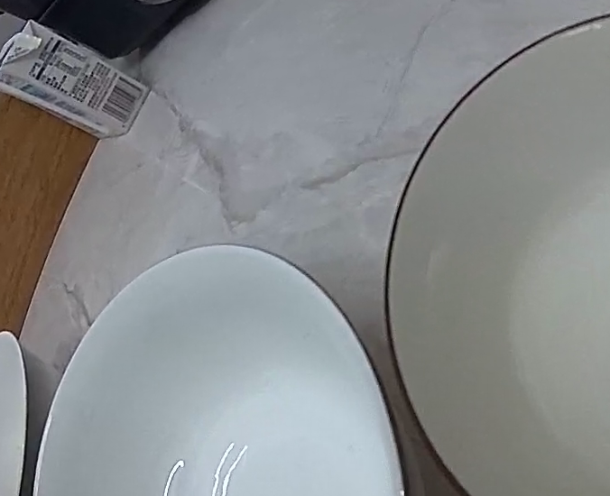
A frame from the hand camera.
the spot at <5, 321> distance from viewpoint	36cm
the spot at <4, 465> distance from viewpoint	25cm
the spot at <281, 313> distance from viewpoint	14cm
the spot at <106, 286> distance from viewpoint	29cm
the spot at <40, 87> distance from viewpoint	31cm
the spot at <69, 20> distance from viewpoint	35cm
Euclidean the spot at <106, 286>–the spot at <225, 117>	11cm
